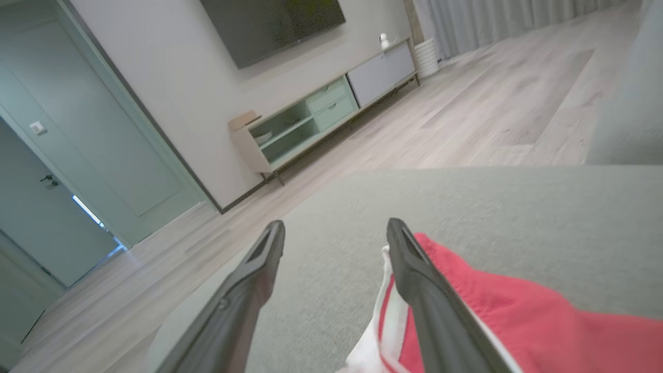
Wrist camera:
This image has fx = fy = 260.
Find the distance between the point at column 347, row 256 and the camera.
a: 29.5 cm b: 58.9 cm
a
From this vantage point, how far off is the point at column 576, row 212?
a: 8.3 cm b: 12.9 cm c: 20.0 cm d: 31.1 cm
c
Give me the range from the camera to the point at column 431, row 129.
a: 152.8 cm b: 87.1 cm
a
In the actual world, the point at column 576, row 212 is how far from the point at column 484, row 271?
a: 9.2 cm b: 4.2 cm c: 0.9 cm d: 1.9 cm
a
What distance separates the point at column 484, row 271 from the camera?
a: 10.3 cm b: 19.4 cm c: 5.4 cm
b
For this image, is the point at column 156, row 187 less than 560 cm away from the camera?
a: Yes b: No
a
